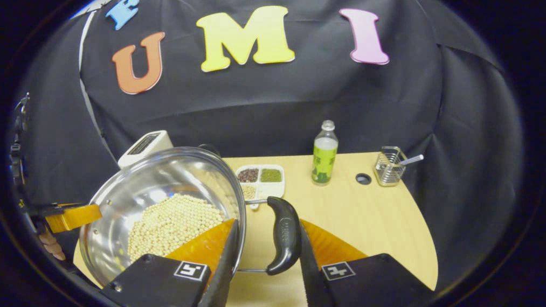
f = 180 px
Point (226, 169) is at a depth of 18.8 cm.
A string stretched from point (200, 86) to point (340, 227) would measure 72.2 cm.
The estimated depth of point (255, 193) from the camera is 48.0 cm.
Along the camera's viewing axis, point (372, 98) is 60.9 cm out.
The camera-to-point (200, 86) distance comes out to 60.3 cm.
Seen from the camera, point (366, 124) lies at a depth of 68.1 cm.
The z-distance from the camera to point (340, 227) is 36.9 cm.
